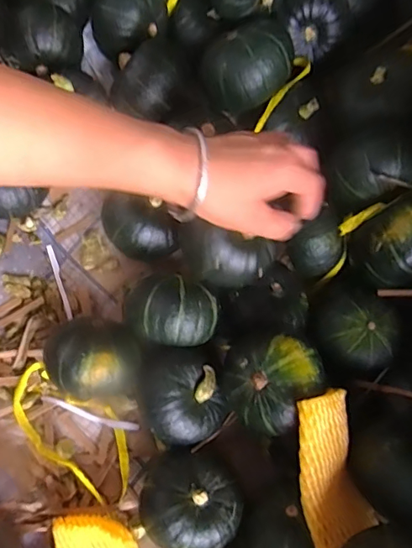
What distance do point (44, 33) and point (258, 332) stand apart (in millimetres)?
367

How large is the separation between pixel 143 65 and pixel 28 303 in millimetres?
267

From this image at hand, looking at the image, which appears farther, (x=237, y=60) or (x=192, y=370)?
(x=237, y=60)

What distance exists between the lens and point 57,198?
1.703 ft

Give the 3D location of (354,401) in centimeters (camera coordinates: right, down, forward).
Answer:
(12.9, 11.3, 43.0)

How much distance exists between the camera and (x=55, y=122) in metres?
0.272

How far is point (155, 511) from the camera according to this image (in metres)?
0.389

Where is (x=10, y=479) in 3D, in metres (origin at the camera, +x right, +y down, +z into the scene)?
(-0.186, 0.196, 0.432)

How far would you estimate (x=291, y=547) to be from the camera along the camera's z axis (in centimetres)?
38.0

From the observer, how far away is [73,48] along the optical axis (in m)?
0.510

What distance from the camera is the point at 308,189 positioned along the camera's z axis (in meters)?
0.379

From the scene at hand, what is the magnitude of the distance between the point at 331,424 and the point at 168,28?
444 millimetres

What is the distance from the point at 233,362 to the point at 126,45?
1.165 feet

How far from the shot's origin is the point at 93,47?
56.6cm

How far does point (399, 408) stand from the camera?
0.432 metres

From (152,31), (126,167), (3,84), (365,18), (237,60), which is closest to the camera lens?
(3,84)

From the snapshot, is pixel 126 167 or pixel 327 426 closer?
pixel 126 167

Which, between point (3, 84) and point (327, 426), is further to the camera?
point (327, 426)

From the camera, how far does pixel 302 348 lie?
1.310ft

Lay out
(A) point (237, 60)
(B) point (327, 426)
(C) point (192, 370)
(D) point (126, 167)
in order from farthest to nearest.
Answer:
(A) point (237, 60) → (C) point (192, 370) → (B) point (327, 426) → (D) point (126, 167)

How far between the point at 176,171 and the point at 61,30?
0.960 ft

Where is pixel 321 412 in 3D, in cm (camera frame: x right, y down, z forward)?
(8.7, 10.7, 37.3)

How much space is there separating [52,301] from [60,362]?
10.6 cm
